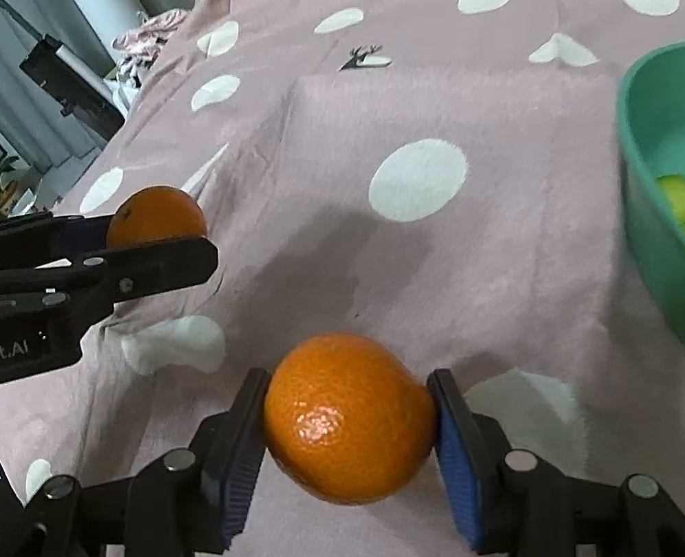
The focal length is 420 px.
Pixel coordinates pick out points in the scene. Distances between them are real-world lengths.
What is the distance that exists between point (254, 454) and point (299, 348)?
31 millimetres

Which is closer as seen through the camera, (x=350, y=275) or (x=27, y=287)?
(x=27, y=287)

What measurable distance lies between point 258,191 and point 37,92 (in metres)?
2.03

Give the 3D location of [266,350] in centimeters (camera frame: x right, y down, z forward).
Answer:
(-4.4, 4.2, 23.9)

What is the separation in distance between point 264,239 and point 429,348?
0.489 feet

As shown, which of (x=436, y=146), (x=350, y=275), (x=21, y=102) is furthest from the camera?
(x=21, y=102)

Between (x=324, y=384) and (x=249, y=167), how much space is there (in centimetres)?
26.6

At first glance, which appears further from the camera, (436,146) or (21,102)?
(21,102)

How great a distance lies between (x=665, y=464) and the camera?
0.12 metres

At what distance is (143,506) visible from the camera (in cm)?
6.2

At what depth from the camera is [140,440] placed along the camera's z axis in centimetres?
20.4

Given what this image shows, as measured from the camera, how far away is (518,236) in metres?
0.21

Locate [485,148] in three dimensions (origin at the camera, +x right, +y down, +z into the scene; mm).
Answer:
(94, -86, 259)

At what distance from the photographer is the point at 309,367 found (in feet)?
0.34

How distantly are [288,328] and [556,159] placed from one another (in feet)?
0.61

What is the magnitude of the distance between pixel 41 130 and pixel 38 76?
2.990ft

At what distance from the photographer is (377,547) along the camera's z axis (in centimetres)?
14.0

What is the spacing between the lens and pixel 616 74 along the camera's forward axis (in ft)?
0.83

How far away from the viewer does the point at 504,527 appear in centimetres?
6.3

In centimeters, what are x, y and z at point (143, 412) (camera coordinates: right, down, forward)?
(-11.1, 7.5, 20.9)

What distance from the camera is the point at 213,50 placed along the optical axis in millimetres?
574

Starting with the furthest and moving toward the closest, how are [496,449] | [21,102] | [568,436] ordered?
[21,102], [568,436], [496,449]

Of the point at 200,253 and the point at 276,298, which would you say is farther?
the point at 276,298
